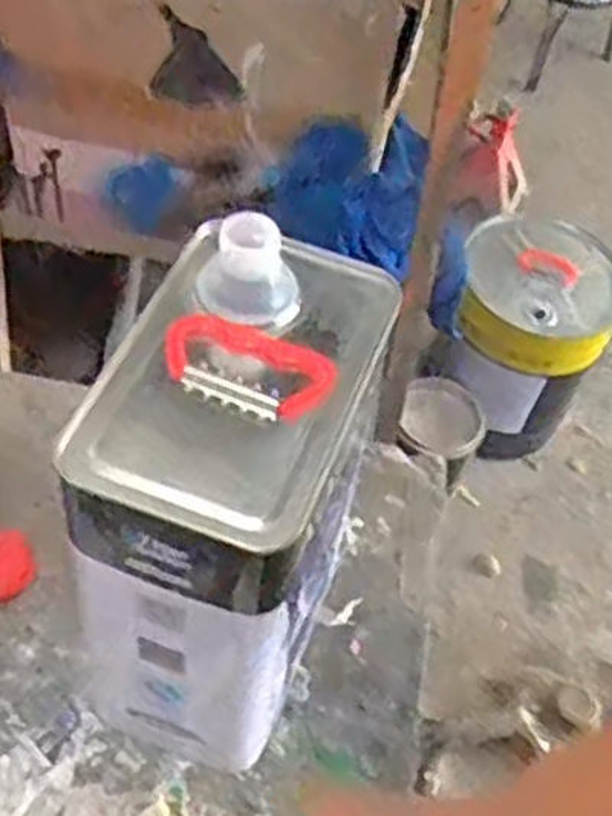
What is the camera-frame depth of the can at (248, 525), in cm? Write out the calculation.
Edge pixels: (305, 243), (114, 727)
Actual size across the line of sight ≈ 27.2 cm
Size in the image = sqrt((305 - 114)^2 + (727 - 243)^2) = 520 px
Focal length ≈ 1020 px
Distance from the camera = focal length * actual size / size in the image = 1020 * 27.2 / 520 = 53.4 cm
